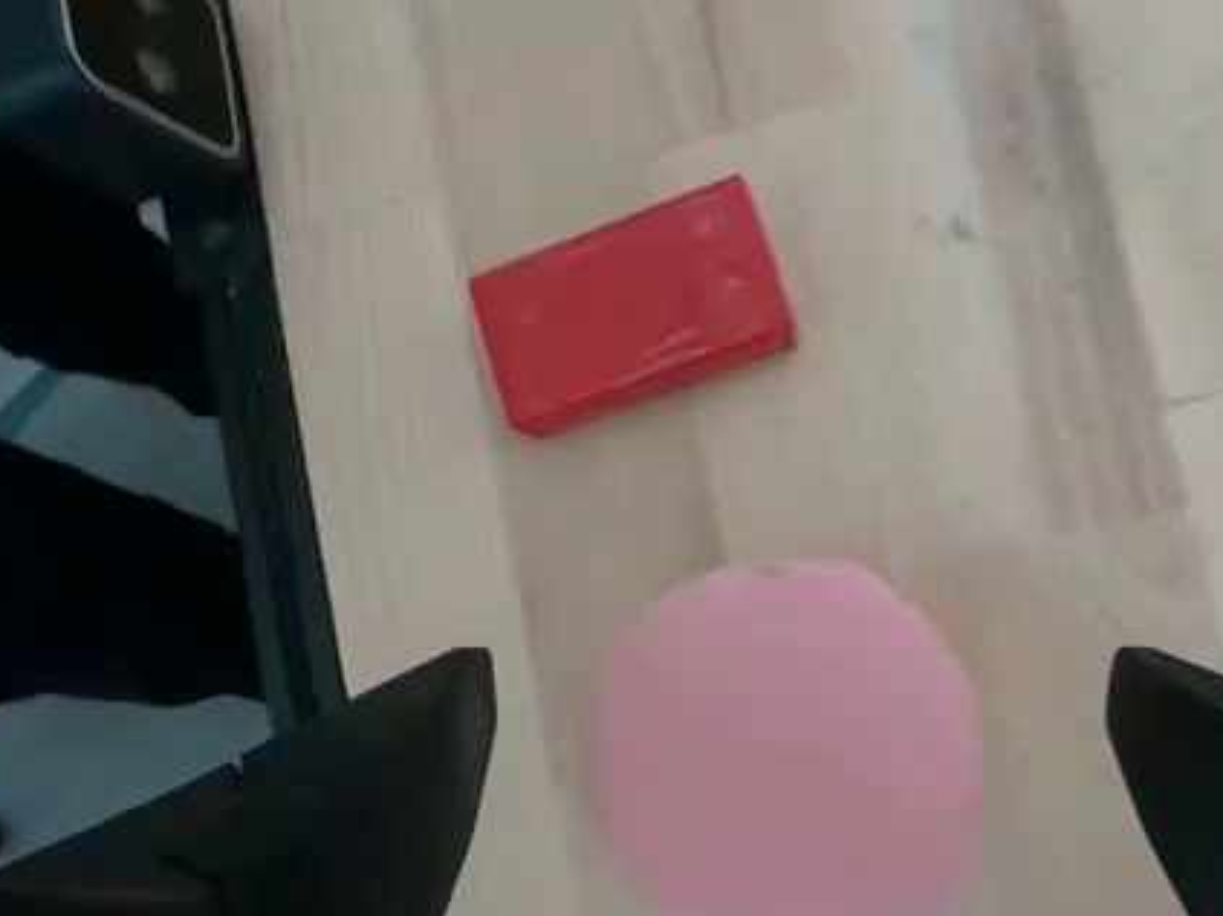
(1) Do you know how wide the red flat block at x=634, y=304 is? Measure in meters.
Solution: 0.036
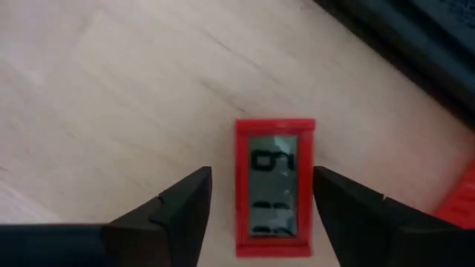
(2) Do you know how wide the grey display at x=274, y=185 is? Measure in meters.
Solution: 0.020
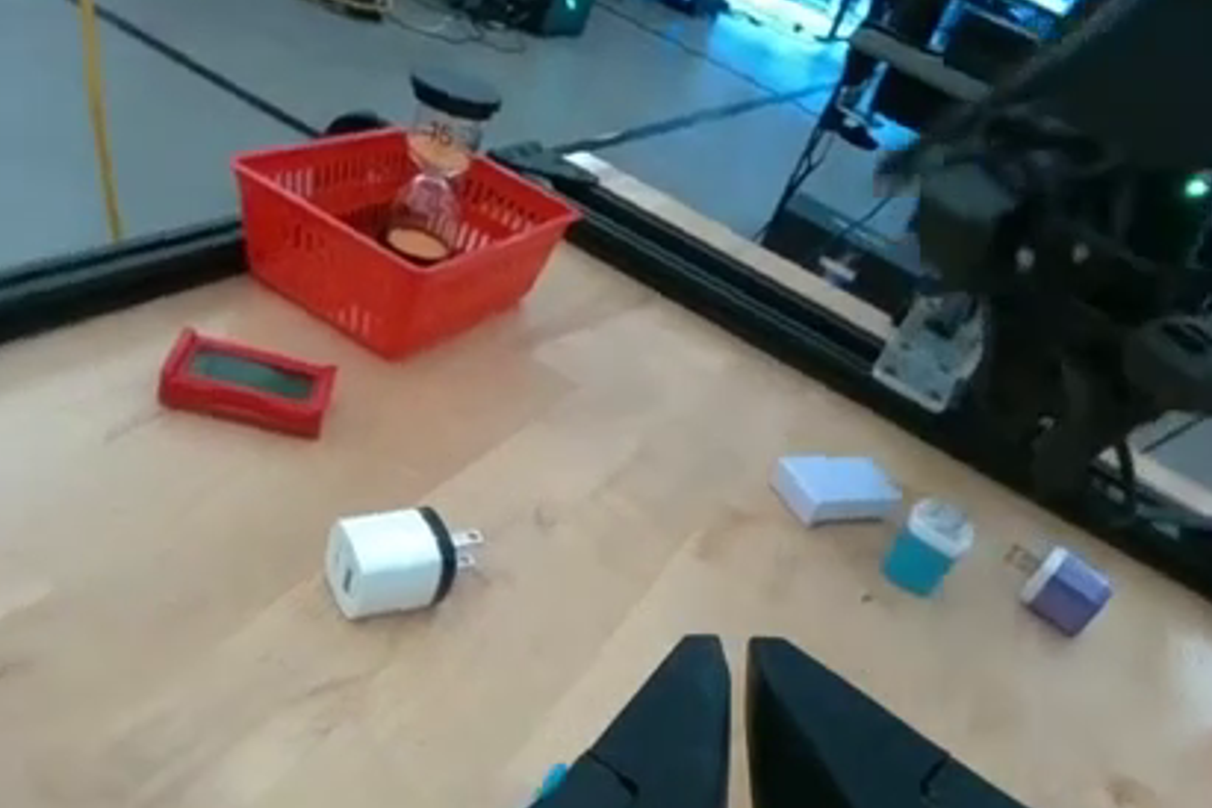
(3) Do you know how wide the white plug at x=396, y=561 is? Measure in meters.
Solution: 0.033
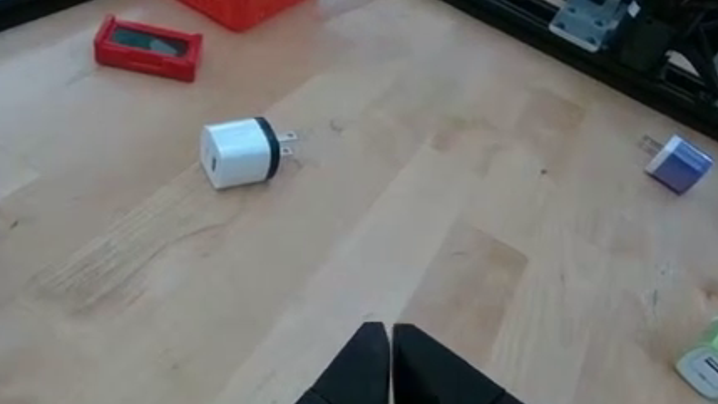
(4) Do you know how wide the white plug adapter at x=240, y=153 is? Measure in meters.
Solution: 0.032
